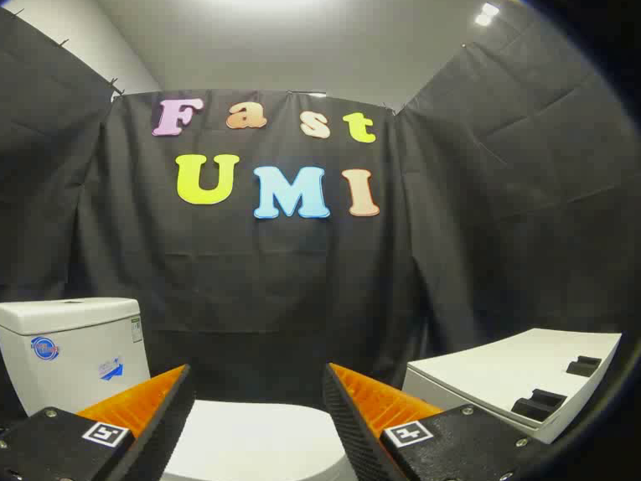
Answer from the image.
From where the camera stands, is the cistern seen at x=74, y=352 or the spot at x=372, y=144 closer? cistern seen at x=74, y=352
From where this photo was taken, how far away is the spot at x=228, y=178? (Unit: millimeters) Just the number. 1210
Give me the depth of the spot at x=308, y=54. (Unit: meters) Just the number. 2.020
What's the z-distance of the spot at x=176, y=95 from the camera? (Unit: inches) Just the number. 48.3
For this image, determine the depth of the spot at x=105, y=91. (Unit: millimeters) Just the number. 1015
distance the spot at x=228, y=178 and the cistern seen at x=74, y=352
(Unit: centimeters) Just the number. 108.6
